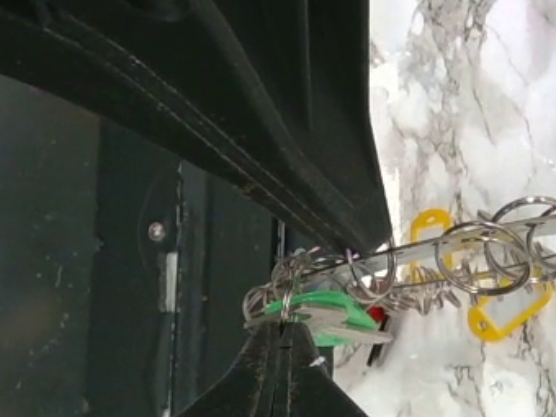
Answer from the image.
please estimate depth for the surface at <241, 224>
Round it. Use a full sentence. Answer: Along the camera's viewing axis, the surface at <241, 224> is 15 inches out.
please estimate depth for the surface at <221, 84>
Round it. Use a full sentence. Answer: Along the camera's viewing axis, the surface at <221, 84> is 4 inches out.
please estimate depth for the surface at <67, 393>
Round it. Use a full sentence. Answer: Along the camera's viewing axis, the surface at <67, 393> is 16 inches out.
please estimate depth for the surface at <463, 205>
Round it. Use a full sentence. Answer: Along the camera's viewing axis, the surface at <463, 205> is 13 inches out.
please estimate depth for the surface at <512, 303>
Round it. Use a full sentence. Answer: Along the camera's viewing axis, the surface at <512, 303> is 12 inches out.
